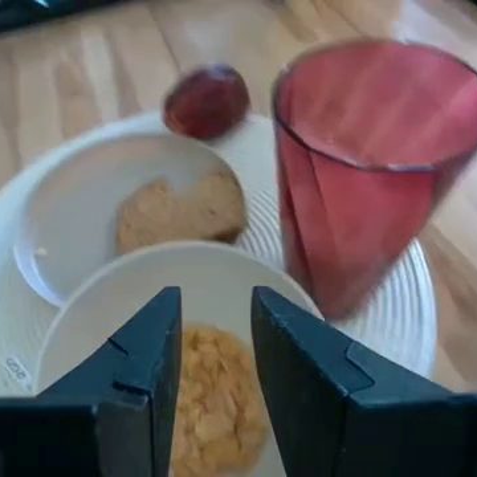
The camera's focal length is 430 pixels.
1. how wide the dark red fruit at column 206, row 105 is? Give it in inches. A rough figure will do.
Just about 3 inches.
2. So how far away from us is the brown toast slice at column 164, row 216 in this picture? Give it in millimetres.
Roughly 342 millimetres.
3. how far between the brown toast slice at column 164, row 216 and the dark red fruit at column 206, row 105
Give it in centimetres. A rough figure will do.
Roughly 11 centimetres.
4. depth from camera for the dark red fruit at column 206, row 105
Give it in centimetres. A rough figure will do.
Approximately 37 centimetres.
